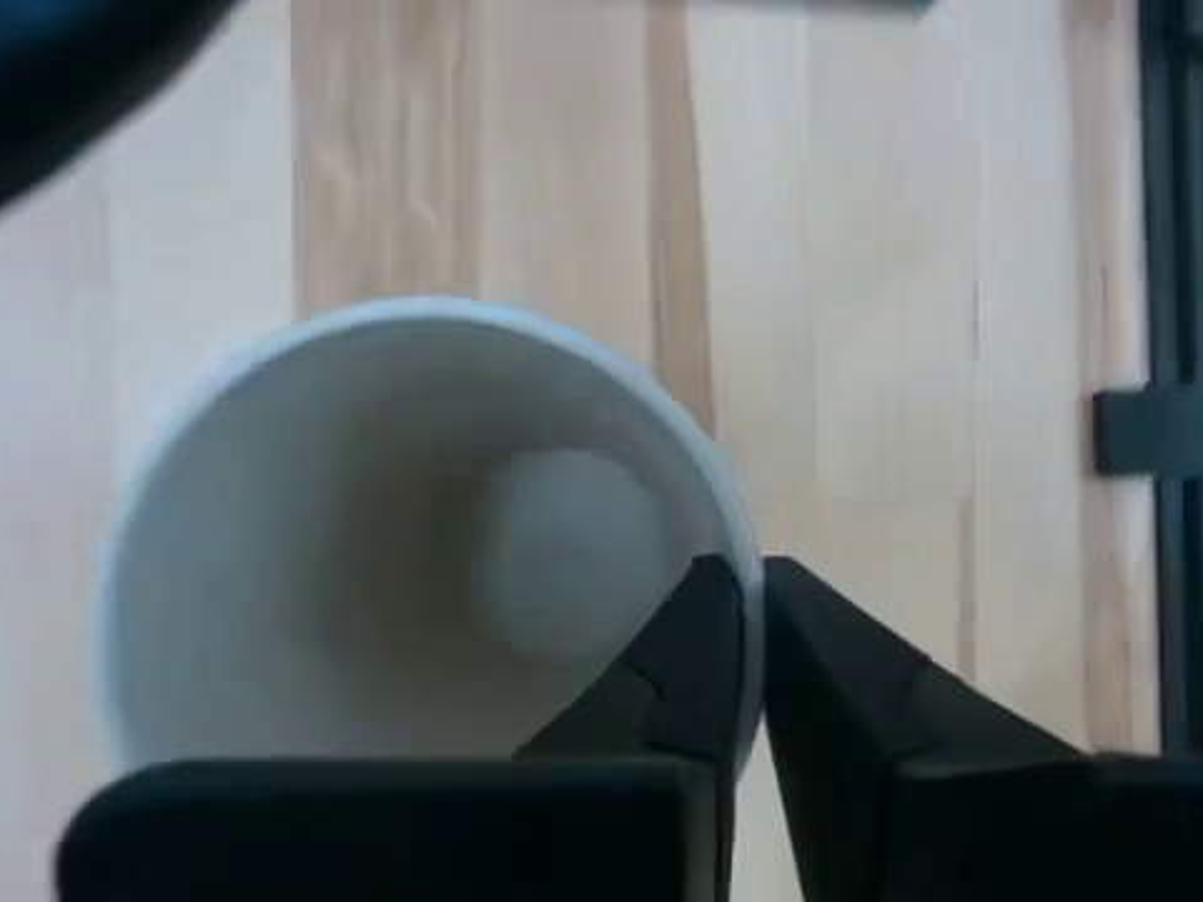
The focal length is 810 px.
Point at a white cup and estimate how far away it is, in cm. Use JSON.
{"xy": [429, 502], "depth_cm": 16.1}
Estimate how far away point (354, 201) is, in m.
0.213
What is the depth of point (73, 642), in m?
0.197
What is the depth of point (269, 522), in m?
0.118
